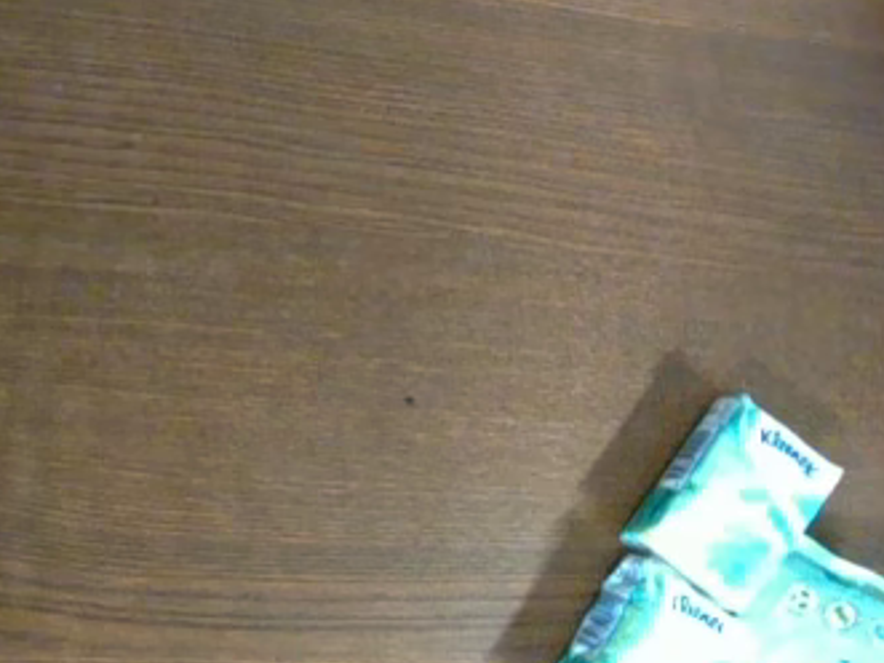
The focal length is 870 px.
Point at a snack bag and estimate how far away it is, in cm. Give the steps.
Location: (725, 517)
Edge pixels: (684, 573), (786, 429)
Apparent size = √((786 - 684)² + (573 - 429)²) = 176 px
Physical size ≈ 7.1 cm
Depth = focal length × physical size / apparent size = 870 × 7.1 / 176 = 35.1 cm
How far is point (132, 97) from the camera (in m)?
0.344
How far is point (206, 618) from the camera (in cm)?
34.3
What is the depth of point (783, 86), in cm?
38.6
